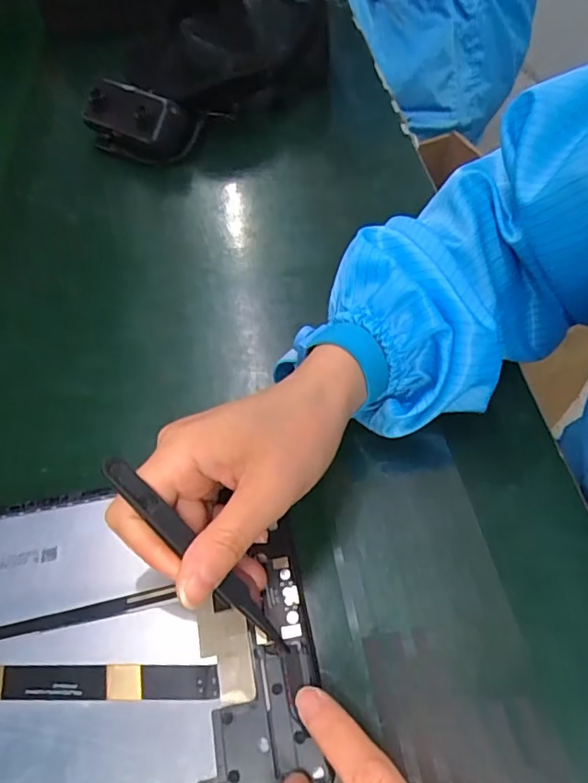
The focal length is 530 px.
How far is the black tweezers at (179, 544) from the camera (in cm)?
22.3
